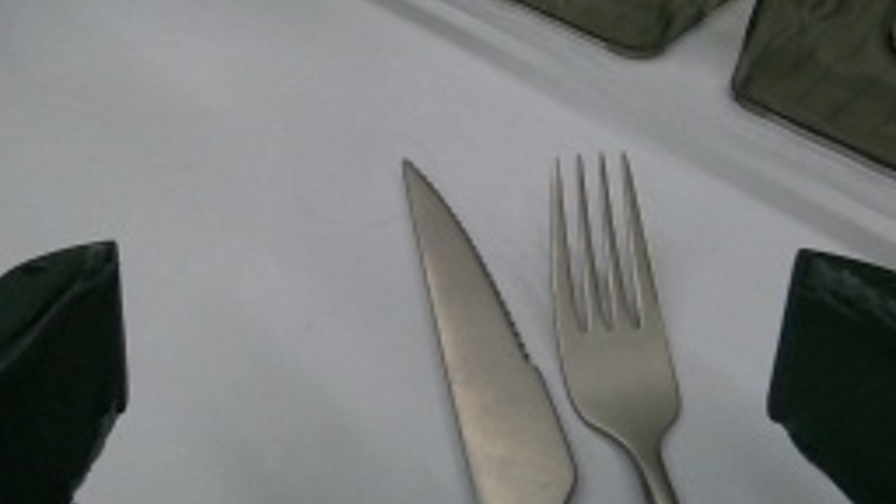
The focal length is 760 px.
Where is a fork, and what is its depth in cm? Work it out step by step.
Location: (617, 341)
Edges: (580, 413), (676, 393)
Apparent size = √((676 − 580)² + (413 − 393)²) = 98 px
Actual size ≈ 2.1 cm
Depth = focal length × actual size ÷ apparent size = 760 × 2.1 ÷ 98 = 16.3 cm
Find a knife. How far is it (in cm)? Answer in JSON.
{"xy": [495, 397], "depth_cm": 16.2}
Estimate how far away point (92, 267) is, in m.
0.084
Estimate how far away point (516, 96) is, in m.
0.231
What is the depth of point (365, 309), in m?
0.182
